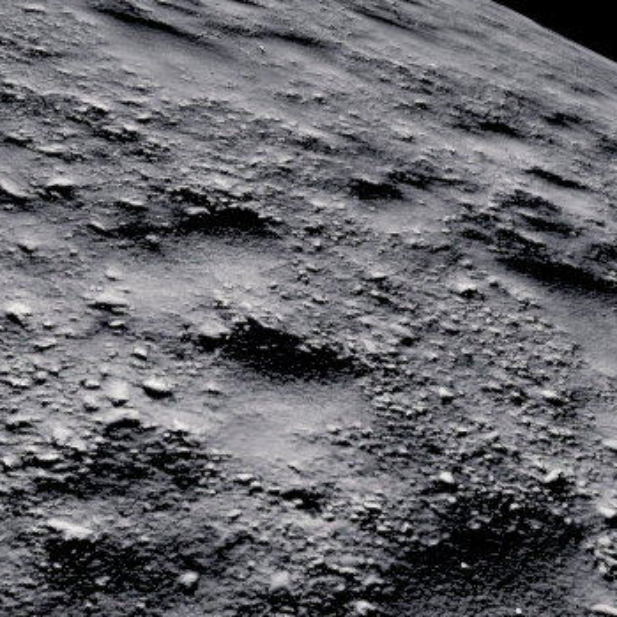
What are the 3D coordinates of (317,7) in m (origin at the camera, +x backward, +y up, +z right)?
(-7.90, 3.65, 0.06)

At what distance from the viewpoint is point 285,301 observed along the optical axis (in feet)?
9.28

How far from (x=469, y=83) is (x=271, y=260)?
5.21m

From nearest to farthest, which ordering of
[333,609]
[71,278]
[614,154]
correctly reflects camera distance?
1. [333,609]
2. [71,278]
3. [614,154]

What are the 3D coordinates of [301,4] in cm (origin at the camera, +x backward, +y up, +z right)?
(-779, 364, -13)

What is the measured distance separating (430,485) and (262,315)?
1087 mm

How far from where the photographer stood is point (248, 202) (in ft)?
11.4

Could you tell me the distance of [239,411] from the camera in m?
2.16

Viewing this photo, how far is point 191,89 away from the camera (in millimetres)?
4577

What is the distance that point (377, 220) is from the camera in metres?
3.81

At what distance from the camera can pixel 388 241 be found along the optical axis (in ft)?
11.9

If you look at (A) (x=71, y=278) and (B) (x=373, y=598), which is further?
(A) (x=71, y=278)

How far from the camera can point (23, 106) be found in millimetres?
3570

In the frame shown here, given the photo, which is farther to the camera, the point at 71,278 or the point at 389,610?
the point at 71,278

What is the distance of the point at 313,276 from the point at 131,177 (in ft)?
3.91

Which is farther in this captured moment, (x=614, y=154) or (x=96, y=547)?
(x=614, y=154)

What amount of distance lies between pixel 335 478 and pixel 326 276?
133cm

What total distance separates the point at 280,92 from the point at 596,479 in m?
3.92

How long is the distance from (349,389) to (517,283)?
1.75m

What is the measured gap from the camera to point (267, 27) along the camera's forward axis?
6.51 metres

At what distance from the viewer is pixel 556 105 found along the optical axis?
790 cm

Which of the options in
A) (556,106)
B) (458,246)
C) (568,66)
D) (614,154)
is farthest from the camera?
(568,66)

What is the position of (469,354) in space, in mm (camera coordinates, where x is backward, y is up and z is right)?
(-2947, -259, 810)
